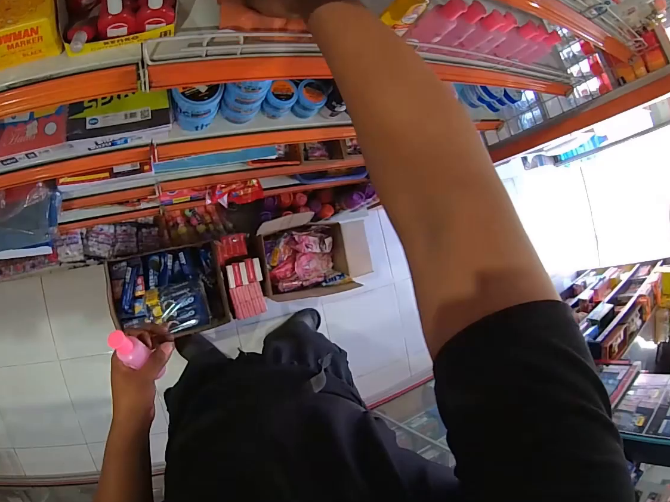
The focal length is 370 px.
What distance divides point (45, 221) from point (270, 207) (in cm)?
85.0

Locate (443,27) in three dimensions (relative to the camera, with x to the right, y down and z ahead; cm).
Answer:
(15.1, -27.7, 39.4)

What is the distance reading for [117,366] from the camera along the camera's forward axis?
1.339 ft

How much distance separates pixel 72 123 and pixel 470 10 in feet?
1.935

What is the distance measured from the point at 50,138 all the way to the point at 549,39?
0.851m

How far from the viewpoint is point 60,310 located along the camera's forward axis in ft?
4.426

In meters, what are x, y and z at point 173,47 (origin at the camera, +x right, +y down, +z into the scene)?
(-0.165, -0.215, 0.317)

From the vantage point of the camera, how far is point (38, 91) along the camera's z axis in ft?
1.013

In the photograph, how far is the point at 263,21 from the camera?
349 millimetres

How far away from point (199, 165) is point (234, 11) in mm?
485

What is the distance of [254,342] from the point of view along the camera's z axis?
5.009ft

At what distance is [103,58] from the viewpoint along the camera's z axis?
285 millimetres

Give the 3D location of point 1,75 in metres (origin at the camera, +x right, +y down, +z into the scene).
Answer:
(-0.353, -0.185, 0.237)

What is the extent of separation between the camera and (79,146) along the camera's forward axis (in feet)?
1.476

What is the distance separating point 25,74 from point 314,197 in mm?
1199

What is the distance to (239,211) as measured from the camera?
1377 mm

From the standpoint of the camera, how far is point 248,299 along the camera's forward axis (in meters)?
1.230
